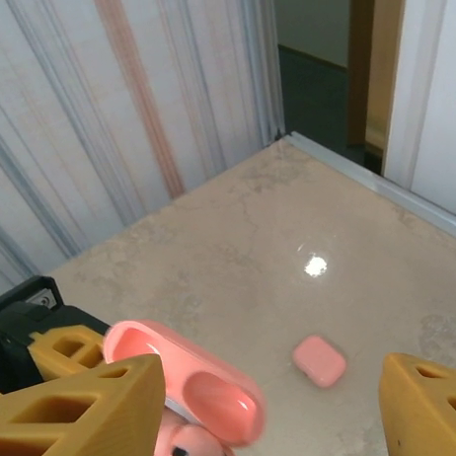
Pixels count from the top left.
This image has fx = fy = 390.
1. Advance the TCP 30 millimeters along its approach direction: would it remain short of the pink charging case at (223, 399)?
no
2. What lateral offset separates the pink charging case at (223, 399) from the gripper's fingertips (mm)? Number only. Positive means right.
-16
